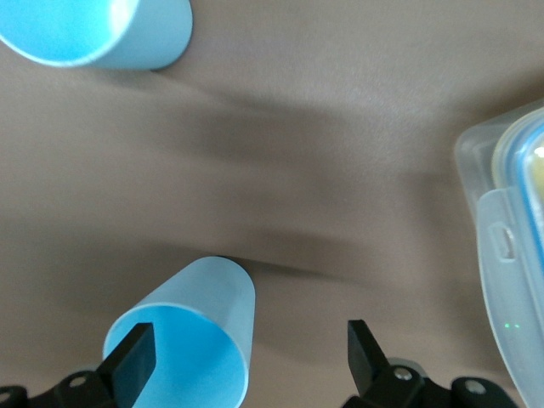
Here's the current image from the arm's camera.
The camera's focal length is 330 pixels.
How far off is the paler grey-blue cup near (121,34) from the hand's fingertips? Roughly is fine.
Approximately 0.14 m

